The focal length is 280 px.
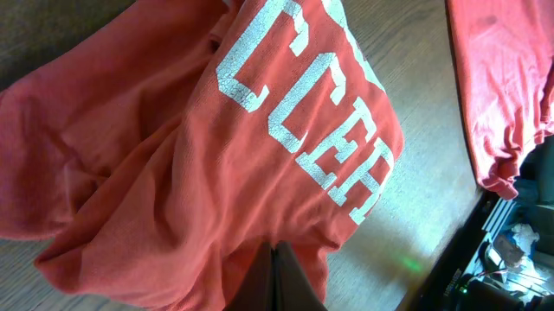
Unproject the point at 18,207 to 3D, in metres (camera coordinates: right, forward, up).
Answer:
(-0.116, 0.124, -0.023)

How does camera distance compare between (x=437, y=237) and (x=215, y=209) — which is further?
(x=437, y=237)

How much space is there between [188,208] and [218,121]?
0.036 metres

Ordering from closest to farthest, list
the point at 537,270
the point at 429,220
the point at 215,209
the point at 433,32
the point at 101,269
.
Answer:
the point at 101,269 < the point at 215,209 < the point at 433,32 < the point at 429,220 < the point at 537,270

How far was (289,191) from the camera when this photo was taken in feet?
0.532

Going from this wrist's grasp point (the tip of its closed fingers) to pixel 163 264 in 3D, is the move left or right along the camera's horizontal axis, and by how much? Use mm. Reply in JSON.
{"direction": "left", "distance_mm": 44}

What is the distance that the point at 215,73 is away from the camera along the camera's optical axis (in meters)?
0.108

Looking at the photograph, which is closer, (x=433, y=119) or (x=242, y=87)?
(x=242, y=87)

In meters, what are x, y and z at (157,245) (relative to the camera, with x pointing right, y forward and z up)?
(-0.045, 0.105, -0.034)

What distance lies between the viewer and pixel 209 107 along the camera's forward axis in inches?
4.34

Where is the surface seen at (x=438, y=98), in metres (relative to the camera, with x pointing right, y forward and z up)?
(0.192, 0.333, 0.070)

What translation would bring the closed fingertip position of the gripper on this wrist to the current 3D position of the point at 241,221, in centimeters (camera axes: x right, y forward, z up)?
(-1.9, 5.7, -0.2)

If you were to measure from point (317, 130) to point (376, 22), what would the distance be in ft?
0.550

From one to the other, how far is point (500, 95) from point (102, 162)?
50.7 centimetres

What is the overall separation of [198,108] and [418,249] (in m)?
0.359

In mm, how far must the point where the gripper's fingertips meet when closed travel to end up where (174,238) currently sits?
41

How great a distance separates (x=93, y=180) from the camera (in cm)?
13.7

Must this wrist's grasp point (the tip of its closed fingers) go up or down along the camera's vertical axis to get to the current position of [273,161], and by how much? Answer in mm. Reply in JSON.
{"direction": "up", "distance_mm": 31}

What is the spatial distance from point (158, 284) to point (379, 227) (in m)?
0.253

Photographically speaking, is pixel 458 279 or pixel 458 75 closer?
pixel 458 75

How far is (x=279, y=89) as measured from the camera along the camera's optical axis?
0.418ft

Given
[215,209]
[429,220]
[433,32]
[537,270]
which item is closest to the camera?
[215,209]

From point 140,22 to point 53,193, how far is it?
0.099 metres

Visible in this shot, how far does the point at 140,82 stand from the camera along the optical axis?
154mm

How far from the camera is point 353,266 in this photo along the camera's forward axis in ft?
0.966

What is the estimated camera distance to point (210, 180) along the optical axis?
0.121 meters

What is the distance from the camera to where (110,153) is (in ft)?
0.466
